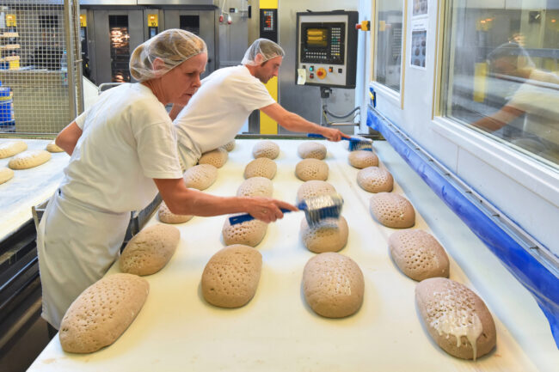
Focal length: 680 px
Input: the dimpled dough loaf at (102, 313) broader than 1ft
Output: no
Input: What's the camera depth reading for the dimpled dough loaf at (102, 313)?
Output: 7.5ft
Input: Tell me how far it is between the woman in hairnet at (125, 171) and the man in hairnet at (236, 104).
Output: 4.3ft
